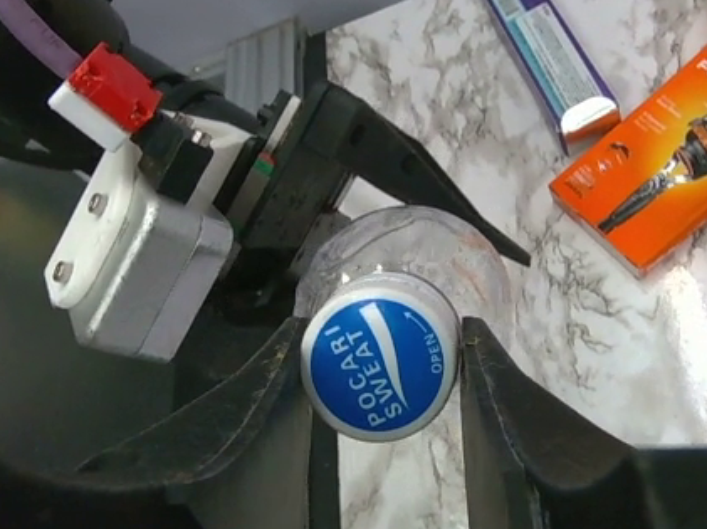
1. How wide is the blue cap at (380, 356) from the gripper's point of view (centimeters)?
2.9 centimeters.
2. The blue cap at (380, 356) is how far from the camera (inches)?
4.8 inches.
